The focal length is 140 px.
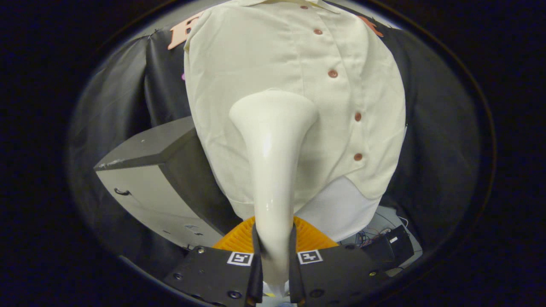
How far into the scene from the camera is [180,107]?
1.760ft

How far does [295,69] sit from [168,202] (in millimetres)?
358

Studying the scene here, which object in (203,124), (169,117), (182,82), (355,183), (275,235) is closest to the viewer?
(275,235)

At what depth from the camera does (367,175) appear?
22.7 cm

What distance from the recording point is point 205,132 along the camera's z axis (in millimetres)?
196

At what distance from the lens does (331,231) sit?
0.280 meters

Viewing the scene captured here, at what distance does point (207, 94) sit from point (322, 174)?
228mm

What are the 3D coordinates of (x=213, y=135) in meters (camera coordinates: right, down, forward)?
(-0.095, -0.042, 0.196)

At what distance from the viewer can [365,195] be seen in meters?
0.241

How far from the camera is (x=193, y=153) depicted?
0.217 metres

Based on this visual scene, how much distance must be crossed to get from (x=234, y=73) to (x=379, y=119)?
0.824ft

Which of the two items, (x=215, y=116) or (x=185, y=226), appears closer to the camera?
(x=215, y=116)

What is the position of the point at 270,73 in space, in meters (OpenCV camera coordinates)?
(-0.007, -0.131, 0.152)

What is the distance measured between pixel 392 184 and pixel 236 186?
3.879 feet

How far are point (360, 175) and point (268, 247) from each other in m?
0.221

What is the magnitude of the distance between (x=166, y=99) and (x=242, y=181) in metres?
0.691

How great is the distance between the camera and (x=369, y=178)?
229 millimetres

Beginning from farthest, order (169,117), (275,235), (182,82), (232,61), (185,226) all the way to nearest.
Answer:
(169,117), (182,82), (185,226), (232,61), (275,235)

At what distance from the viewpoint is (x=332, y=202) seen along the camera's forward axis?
0.826 feet

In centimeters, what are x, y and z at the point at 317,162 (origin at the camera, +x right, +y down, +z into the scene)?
(6.3, 0.6, 20.8)

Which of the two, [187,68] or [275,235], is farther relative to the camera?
[187,68]

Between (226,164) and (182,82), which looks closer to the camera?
(226,164)

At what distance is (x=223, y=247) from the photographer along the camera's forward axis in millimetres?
74
